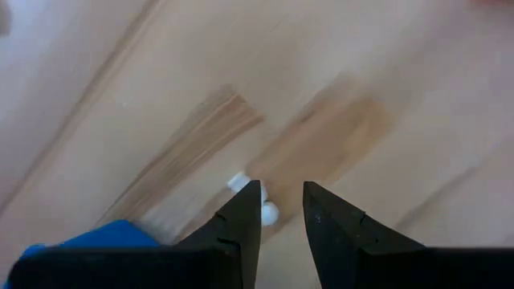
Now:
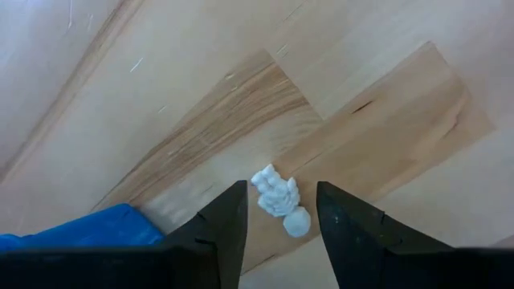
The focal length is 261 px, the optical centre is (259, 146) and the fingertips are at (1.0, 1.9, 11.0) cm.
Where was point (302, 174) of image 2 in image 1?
[267, 176]
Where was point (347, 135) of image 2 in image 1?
[297, 140]
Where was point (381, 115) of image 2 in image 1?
[320, 123]
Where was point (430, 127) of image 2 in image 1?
[353, 129]
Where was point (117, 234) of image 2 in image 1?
[122, 244]
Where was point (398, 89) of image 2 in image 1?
[328, 103]
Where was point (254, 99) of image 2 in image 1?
[224, 120]
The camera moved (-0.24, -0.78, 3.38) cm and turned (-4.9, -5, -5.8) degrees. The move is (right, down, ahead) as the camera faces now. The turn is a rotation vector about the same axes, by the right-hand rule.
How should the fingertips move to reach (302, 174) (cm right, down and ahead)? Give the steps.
Match in image 1: (267, 176)
Lens distortion: small
Without the rotation = (267, 176) rotated by (4.9, 5, 5.8) degrees = (288, 155)
Parallax in y = 155 - 174 = -19 px
Pixels from centre = 155 - 146 = 9 px
Depth = (focal length * move down - pixels from centre * move ahead) / parallax = (261 * (-0.78) - 9 * 3.38) / (-19) = (-203.58 - 30.42) / (-19) = -234 / (-19) = 12.3 cm
Right of the camera = (x - centre x) * depth / focal length = (302 - 259) * 12.3 / 261 = 2.0 cm
Down from the camera = (y - centre y) * depth / focal length = (174 - 146) * 12.3 / 261 = 1.3 cm
From the fingertips = (right, down, depth) - fingertips = (2.0, 1.3, 12.3) - (1.0, 1.9, 11.0) = (1.0, -0.6, 1.3) cm
Would closing now pinch that exact spot? maybe
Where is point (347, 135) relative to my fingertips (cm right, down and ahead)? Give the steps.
Match in image 1: (297, 140)
Lens distortion: small
Without the rotation = (297, 140) rotated by (4.9, 5, 5.8) degrees = (322, 122)
Parallax in x = 322 - 347 = -25 px
Pixels from centre = 322 - 259 = 63 px
Depth = (focal length * move right - pixels from centre * move ahead) / parallax = (261 * (-0.24) - 63 * 3.38) / (-25) = (-62.64 - 212.94) / (-25) = -275.58 / (-25) = 11.0 cm
Right of the camera = (x - centre x) * depth / focal length = (347 - 259) * 11.0 / 261 = 3.7 cm
Down from the camera = (y - centre y) * depth / focal length = (135 - 146) * 11.0 / 261 = -0.5 cm
From the fingertips = (right, down, depth) - fingertips = (3.7, -0.5, 11.0) - (1.0, 1.9, 11.0) = (2.7, -2.4, 0.0) cm
Would closing now pinch that exact spot? no
